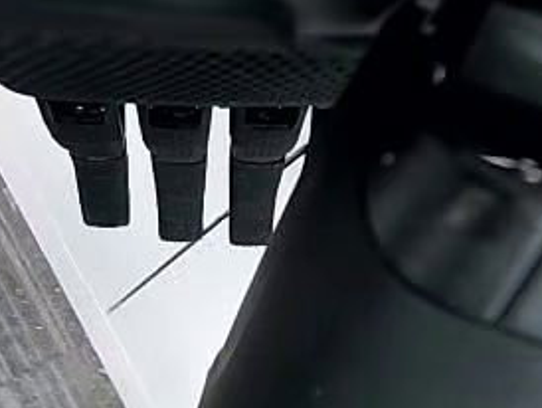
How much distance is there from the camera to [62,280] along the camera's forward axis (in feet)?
2.03

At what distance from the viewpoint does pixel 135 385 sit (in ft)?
1.85

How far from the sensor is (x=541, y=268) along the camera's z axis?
41 millimetres

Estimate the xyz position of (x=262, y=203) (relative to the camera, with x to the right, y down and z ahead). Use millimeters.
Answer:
(-2, 0, 159)

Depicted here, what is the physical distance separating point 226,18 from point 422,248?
0.03 meters

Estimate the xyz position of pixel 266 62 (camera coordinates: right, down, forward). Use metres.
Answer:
(-0.001, -0.018, 0.077)

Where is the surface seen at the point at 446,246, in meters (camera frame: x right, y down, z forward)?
(0.012, 0.003, 0.041)

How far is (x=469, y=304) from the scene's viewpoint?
4.2cm

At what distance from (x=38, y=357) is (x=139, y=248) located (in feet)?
0.85

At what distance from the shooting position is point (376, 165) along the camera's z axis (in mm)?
43

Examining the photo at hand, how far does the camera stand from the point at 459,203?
40mm

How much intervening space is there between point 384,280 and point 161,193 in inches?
5.27

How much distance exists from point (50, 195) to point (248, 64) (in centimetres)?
50.4

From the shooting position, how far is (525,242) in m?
0.04

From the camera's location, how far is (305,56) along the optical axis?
0.235 ft

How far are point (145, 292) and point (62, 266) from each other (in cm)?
19.5

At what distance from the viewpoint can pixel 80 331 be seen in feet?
2.05
